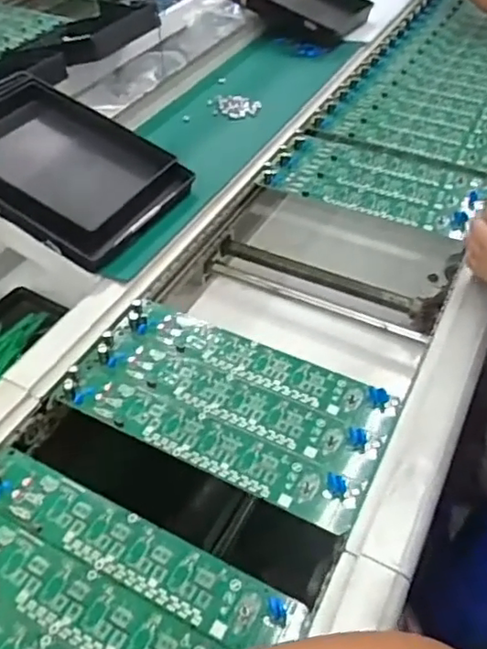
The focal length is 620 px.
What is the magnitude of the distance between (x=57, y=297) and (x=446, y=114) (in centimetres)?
64.7

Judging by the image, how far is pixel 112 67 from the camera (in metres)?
1.064

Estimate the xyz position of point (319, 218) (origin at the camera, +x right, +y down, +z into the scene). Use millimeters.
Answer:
(113, -160, 916)

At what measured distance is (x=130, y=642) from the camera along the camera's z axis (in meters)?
0.421

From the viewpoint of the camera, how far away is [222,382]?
57.1 cm

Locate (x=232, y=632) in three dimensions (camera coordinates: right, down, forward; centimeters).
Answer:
(-0.8, 20.5, 42.4)

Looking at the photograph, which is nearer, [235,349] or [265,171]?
[235,349]

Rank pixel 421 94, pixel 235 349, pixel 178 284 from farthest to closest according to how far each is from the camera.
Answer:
pixel 421 94 > pixel 178 284 > pixel 235 349

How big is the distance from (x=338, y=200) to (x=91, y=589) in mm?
530

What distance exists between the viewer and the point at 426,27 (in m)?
1.180

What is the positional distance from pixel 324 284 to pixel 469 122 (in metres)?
0.385

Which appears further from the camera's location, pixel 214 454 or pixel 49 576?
pixel 214 454

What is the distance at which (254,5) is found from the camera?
107.4cm

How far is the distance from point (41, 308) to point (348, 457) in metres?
0.458

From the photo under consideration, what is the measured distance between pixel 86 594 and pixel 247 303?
442 mm

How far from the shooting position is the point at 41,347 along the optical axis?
1.939 ft

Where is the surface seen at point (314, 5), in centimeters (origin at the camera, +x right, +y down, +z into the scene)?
(13.6, -61.3, 114.9)

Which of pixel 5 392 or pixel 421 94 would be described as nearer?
pixel 5 392

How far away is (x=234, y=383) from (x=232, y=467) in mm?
85

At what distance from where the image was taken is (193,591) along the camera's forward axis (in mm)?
442

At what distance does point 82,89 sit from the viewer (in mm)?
1040

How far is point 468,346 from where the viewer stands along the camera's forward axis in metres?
0.575

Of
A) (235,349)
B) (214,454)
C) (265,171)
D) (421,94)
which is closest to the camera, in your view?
(214,454)
